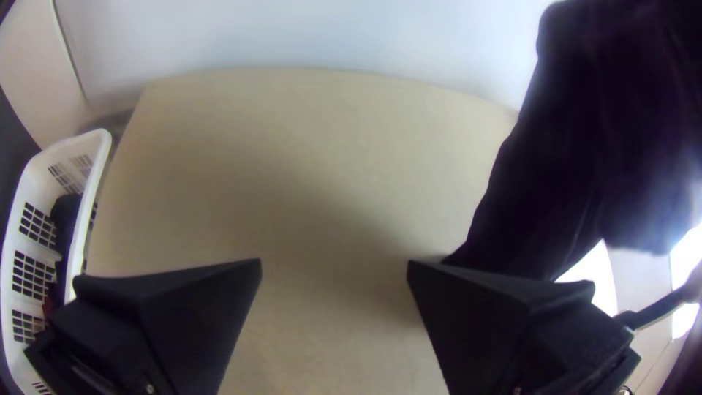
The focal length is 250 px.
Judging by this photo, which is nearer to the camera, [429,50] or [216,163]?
[216,163]

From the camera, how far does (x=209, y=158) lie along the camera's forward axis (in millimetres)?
326

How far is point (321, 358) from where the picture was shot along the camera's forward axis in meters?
0.24

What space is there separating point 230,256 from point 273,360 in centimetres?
12.8

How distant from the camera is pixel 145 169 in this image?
299mm

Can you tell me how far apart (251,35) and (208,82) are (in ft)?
0.52

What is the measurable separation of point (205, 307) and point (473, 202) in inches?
16.21

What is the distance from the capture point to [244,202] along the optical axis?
1.001 ft

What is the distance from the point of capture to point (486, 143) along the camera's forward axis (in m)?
0.46

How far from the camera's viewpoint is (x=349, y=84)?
17.89 inches

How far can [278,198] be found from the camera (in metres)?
0.32

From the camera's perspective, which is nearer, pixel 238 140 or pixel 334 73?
pixel 238 140

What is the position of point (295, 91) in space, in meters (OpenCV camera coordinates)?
(-0.067, -0.198, 0.418)

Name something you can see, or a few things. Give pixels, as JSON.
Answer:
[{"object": "hanging shirt", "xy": [562, 162]}]

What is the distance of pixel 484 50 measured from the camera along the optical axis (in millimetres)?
512

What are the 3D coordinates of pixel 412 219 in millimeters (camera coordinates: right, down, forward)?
(110, 23, 336)

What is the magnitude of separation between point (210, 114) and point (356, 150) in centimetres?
24.8

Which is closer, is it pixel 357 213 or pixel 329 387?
pixel 329 387
